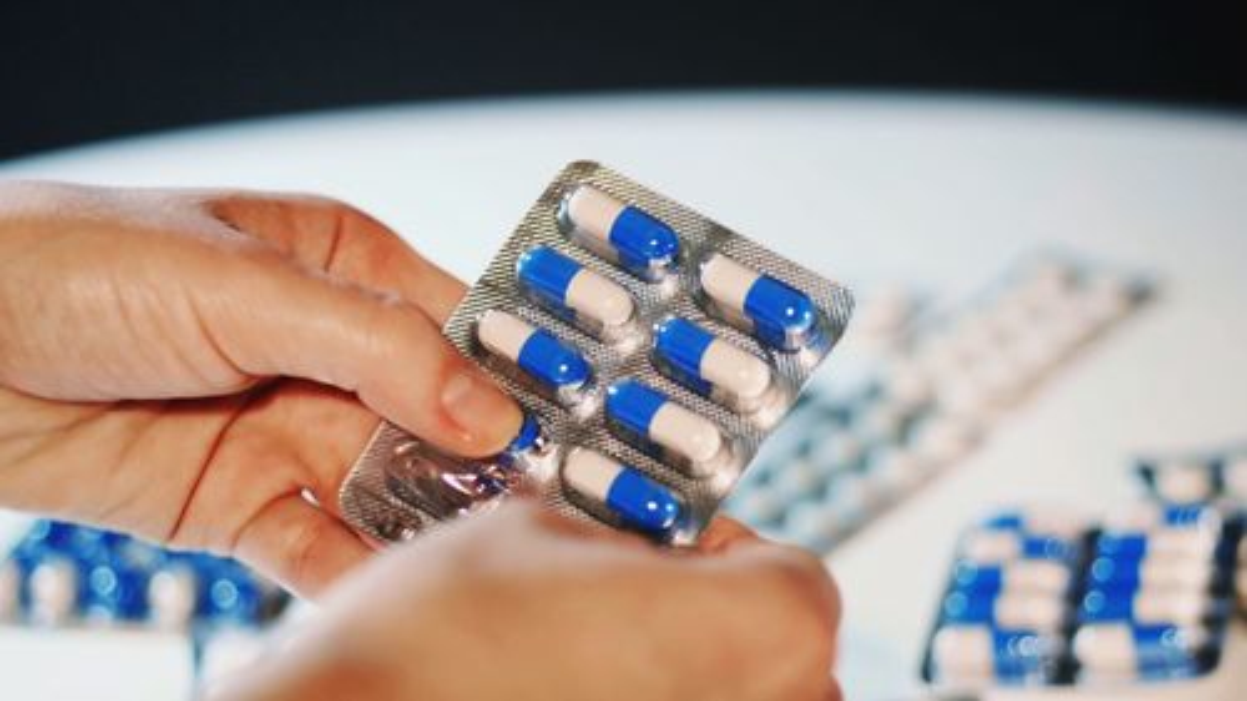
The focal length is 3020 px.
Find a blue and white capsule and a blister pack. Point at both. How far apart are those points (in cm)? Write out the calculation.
Blue and white capsule: at (1138, 649), depth ~ 49.0 cm
Blister pack: at (614, 367), depth ~ 47.9 cm
Offset in the image plane ~ 9.7 cm
Depth offset = 49.0 - 47.9 = 1.1 cm
Distance = sqrt(offset in the image plane**2 + depth offset**2) = sqrt(9.7**2 + 1.1**2) = 9.8 cm
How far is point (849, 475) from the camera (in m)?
0.54
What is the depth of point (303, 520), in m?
0.49
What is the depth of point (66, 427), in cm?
49.3
